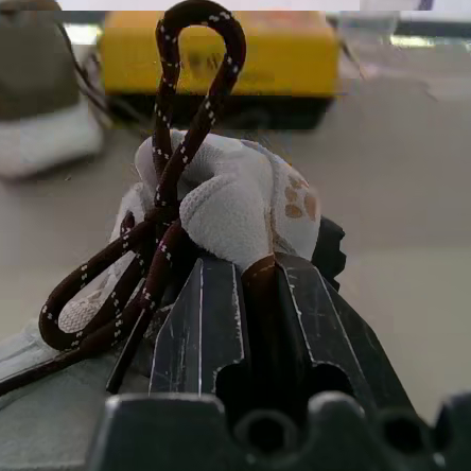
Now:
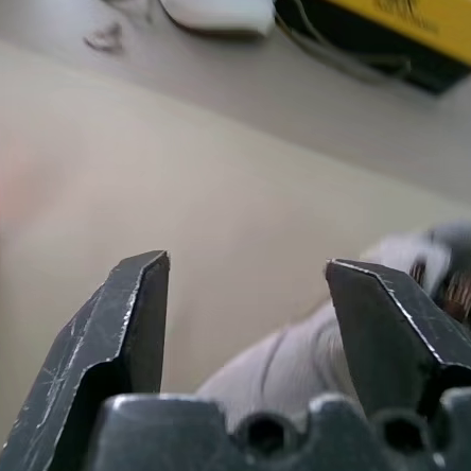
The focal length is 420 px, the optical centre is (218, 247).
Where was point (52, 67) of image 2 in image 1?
out of view
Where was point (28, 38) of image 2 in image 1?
out of view
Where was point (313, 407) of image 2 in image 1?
on the gripper
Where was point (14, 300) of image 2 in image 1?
out of view
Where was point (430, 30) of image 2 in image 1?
[265, 80]
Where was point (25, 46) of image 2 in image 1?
out of view
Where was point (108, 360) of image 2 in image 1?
on the gripper
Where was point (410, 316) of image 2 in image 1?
on the gripper
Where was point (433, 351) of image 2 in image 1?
on the gripper
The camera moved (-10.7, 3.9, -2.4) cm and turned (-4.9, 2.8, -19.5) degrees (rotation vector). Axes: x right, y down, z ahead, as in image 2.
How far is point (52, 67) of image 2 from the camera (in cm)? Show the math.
Same point in image 1: out of view, so can't triangulate
Depth ≈ 22.7 cm
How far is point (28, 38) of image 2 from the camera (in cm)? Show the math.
Same point in image 1: out of view, so can't triangulate
Depth ≈ 23.5 cm
